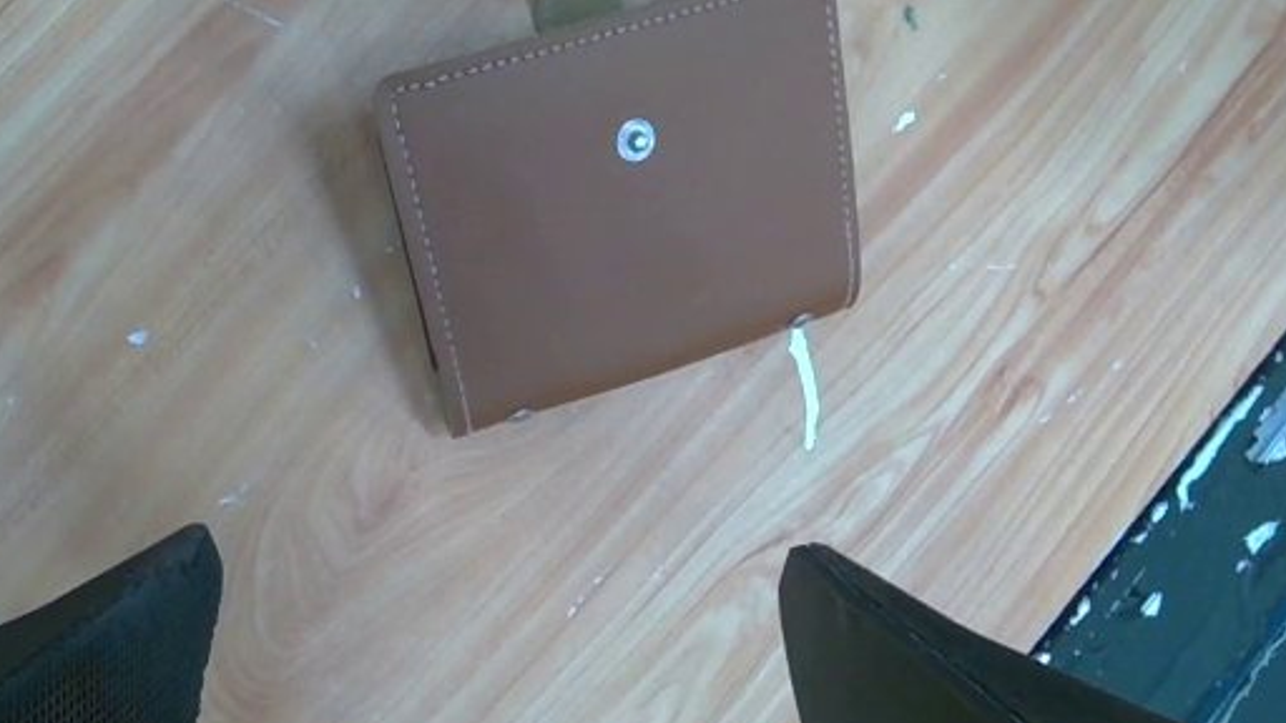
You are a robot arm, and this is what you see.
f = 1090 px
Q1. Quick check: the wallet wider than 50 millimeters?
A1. yes

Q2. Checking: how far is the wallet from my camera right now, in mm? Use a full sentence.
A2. From the viewpoint of this photo, the wallet is 227 millimeters away.

